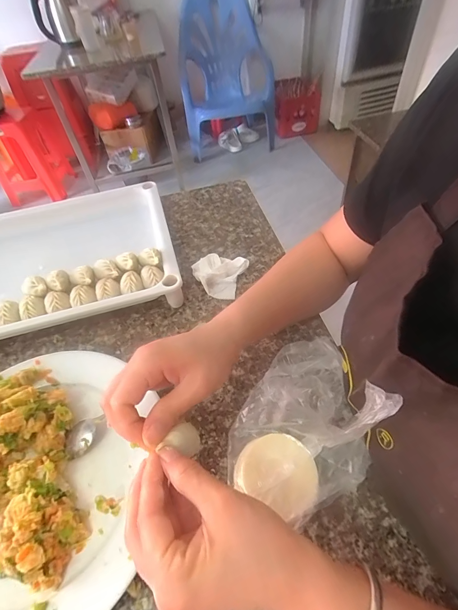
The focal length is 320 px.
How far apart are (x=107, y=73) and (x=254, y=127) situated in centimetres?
99.9

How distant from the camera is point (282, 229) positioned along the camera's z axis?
1.715m

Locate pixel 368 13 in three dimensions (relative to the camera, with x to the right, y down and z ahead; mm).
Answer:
(825, -1725, 1893)

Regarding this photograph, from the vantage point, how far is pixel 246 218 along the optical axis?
53.1 centimetres

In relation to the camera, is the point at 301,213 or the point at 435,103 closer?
the point at 435,103

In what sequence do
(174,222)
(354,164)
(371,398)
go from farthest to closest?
1. (354,164)
2. (174,222)
3. (371,398)

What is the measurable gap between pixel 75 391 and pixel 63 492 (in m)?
0.099

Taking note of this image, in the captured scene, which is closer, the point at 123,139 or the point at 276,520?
the point at 276,520

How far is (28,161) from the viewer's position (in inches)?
80.21

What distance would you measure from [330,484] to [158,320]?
0.858ft

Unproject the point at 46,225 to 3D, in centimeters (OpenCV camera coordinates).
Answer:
(-30.4, -13.2, 53.5)

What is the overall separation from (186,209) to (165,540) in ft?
1.603

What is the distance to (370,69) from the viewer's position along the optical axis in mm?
2046

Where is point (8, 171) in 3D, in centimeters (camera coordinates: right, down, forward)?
(-150.3, -90.9, 218.6)

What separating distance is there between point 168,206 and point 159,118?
1910 millimetres

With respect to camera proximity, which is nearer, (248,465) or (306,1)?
(248,465)

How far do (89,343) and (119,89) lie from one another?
2238 millimetres

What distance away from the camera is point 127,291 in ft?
1.296

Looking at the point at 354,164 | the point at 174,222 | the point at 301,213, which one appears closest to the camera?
the point at 174,222

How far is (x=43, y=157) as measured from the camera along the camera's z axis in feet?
6.570

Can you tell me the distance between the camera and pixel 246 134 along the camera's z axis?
229.3cm

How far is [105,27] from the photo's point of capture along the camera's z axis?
1.614 meters

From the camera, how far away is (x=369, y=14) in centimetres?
189.9
